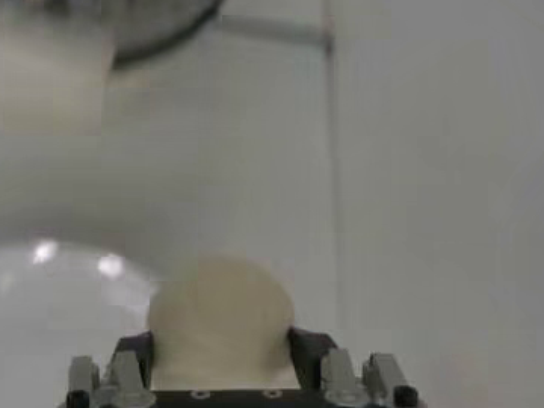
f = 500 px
* **depth to point (387, 120):** 0.52 m
* **dist point (121, 144) to point (387, 120):** 0.26 m
* **farthest of point (121, 144) and point (360, 239):** point (360, 239)
* **straight-line distance point (360, 239) to point (100, 174):** 0.27 m
* **point (100, 174) depth (from camera):** 0.45 m
* **point (416, 176) camera depth:** 0.49 m
